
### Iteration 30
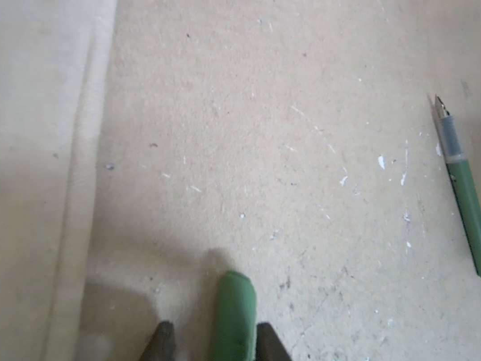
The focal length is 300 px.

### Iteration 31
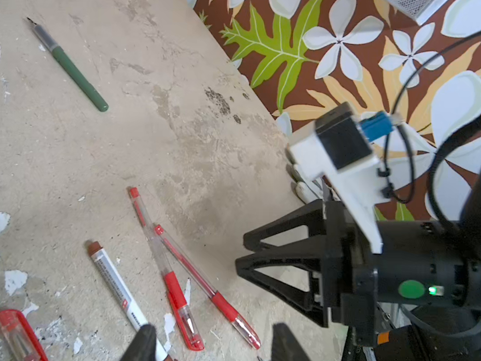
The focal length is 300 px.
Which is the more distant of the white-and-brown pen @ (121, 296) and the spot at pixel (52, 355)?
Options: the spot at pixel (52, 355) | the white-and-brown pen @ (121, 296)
the white-and-brown pen @ (121, 296)
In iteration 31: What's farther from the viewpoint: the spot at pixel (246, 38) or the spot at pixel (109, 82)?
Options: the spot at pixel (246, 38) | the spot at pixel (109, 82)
the spot at pixel (246, 38)
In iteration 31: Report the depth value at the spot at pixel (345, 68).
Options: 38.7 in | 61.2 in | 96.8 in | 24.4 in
24.4 in
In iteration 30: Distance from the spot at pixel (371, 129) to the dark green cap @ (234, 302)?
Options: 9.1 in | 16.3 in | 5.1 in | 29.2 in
5.1 in
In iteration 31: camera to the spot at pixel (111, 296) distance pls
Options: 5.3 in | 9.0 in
9.0 in
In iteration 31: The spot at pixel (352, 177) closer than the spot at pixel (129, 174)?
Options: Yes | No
Yes
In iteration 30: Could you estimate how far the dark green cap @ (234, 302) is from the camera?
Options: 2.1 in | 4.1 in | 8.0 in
4.1 in
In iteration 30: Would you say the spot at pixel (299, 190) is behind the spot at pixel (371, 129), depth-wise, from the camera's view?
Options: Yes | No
No
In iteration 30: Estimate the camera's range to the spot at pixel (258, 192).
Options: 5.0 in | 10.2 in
5.0 in
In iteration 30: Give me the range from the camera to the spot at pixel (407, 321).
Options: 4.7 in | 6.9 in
6.9 in
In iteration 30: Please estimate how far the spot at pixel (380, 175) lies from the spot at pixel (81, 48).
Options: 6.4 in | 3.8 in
6.4 in
